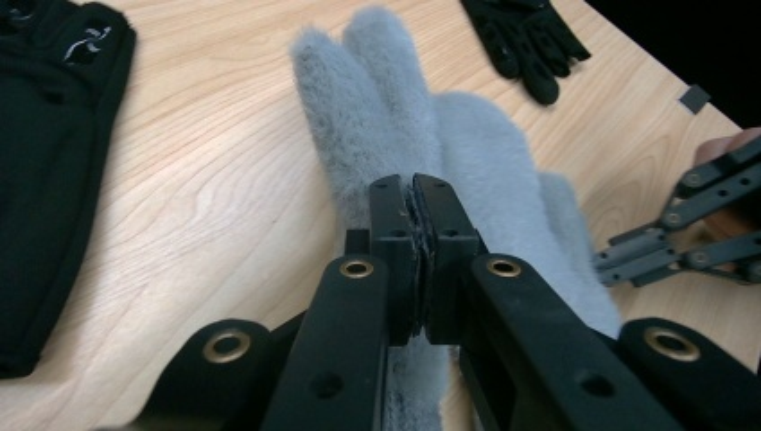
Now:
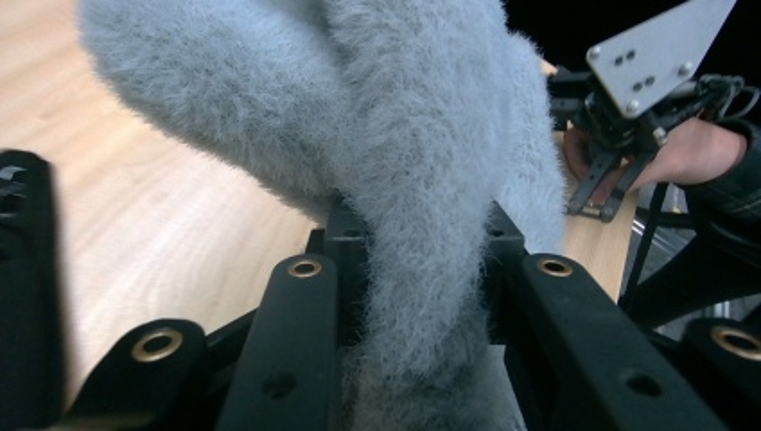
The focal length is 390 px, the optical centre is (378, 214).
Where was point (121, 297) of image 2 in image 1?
[171, 185]
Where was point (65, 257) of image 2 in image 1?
[123, 129]
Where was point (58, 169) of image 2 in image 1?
[142, 44]
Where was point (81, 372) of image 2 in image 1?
[105, 254]
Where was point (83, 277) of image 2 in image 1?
[136, 154]
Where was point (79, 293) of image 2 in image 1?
[128, 169]
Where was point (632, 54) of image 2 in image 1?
out of view
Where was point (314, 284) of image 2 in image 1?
on the gripper
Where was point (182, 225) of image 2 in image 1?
[256, 131]
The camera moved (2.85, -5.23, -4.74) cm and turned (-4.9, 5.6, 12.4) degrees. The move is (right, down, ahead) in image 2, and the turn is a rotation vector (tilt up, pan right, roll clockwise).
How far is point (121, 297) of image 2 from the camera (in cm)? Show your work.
Match in image 1: (171, 185)
Lens distortion: small
With the camera's turn undone = (171, 185) rotated by (4.9, -5.6, -12.4) degrees = (113, 201)
Shift in y = 201 - 297 = -96 px
Pixels from centre = 201 - 214 = -13 px
Depth = (focal length × move down - pixels from centre × move ahead) / shift = (390 × (-5.23) - (-13) × (-4.74)) / (-96) = (-2039.7 - 61.62) / (-96) = -2101.32 / (-96) = 21.9 cm
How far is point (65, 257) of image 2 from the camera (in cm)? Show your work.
Match in image 1: (123, 129)
Lens distortion: small
With the camera's turn undone = (123, 129) rotated by (4.9, -5.6, -12.4) degrees = (42, 153)
Shift in y = 153 - 257 = -104 px
Pixels from centre = 153 - 214 = -61 px
Depth = (focal length × move down - pixels from centre × move ahead) / shift = (390 × (-5.23) - (-61) × (-4.74)) / (-104) = (-2039.7 - 289.14) / (-104) = -2328.84 / (-104) = 22.4 cm
